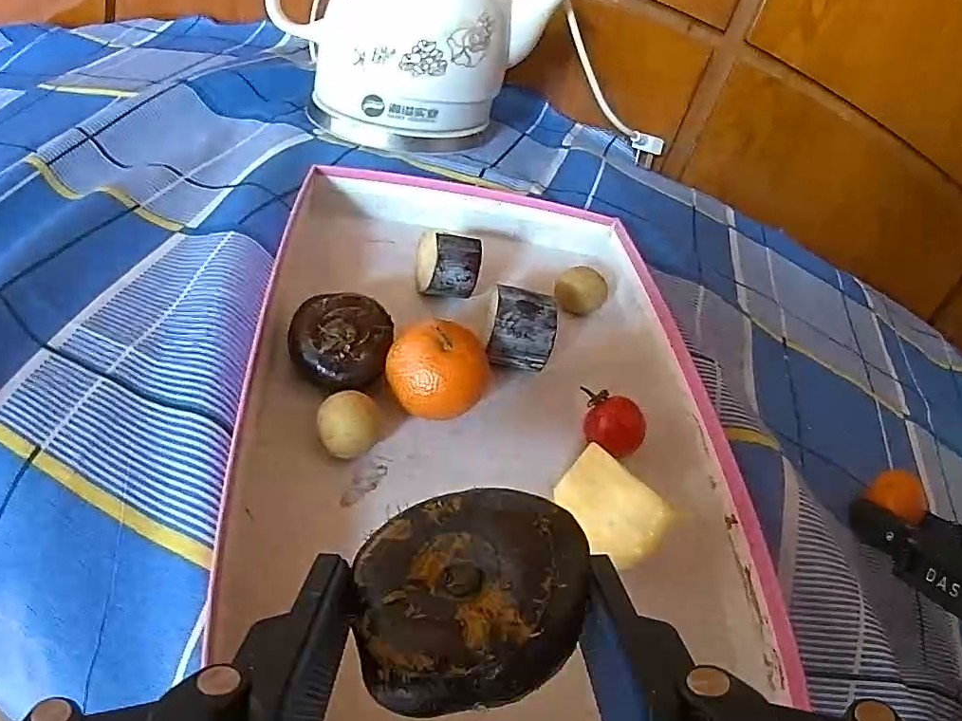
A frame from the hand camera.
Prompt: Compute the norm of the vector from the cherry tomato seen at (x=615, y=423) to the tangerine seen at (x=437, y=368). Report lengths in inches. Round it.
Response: Approx. 3 in

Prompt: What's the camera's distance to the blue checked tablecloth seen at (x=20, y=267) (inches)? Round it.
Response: Approx. 9 in

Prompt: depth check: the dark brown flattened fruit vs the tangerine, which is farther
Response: The tangerine

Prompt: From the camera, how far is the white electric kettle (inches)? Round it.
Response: Approx. 13 in

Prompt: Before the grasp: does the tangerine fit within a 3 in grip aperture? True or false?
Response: True

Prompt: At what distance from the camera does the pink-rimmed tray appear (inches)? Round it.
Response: Approx. 11 in

